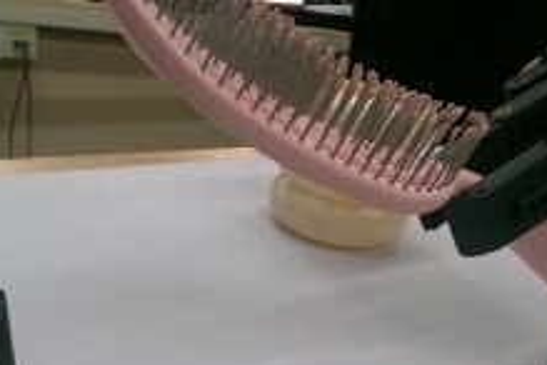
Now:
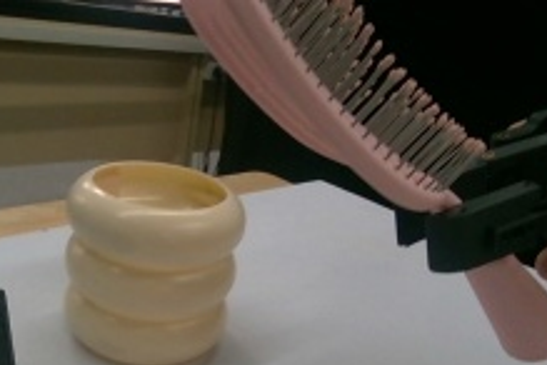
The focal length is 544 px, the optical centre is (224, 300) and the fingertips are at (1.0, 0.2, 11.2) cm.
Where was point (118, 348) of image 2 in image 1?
[321, 225]
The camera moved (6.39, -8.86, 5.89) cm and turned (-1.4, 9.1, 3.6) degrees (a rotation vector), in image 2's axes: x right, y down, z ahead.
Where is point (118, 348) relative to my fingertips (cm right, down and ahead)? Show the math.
In image 1: (321, 225)
Lens distortion: small
Corrected for the turn = (321, 225) rotated by (1.4, -9.1, -3.6) degrees = (229, 209)
Parallax in y = 209 - 348 = -139 px
Pixels from centre = 209 - 300 = -91 px
Depth = (focal length * move down - pixels from centre * move ahead) / parallax = (544 * (-8.86) - (-91) * 5.89) / (-139) = (-4819.84 - (-535.99)) / (-139) = -4283.85 / (-139) = 30.8 cm
Right of the camera = (x - centre x) * depth / focal length = (118 - 224) * 30.8 / 544 = -6.0 cm
Down from the camera = (y - centre y) * depth / focal length = (348 - 300) * 30.8 / 544 = 2.7 cm
From the fingertips = (right, down, depth) - fingertips = (-6.0, 2.7, 30.8) - (1.0, 0.2, 11.2) = (-7.0, 2.5, 19.6) cm
Would the fingertips close on that exact spot? no
